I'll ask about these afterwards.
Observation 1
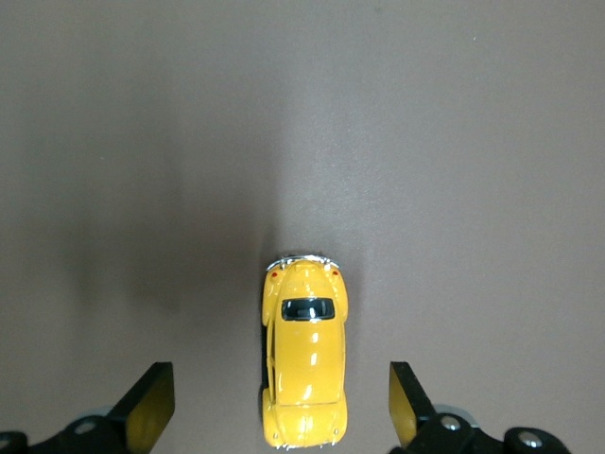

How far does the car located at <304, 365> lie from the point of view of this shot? 17.1 centimeters
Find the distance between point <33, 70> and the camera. 17.7 centimeters
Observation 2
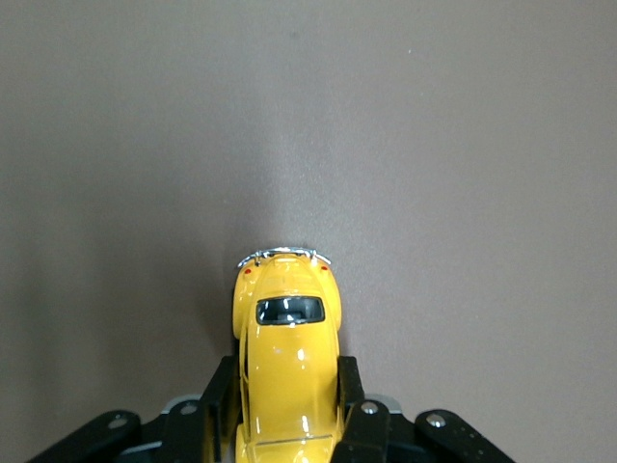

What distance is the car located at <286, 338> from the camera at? 13.1 centimeters
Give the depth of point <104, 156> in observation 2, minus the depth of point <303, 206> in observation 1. -4.1 centimeters
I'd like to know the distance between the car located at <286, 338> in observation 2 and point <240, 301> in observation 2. 2.5 centimeters
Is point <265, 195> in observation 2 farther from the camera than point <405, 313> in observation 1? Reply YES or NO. NO
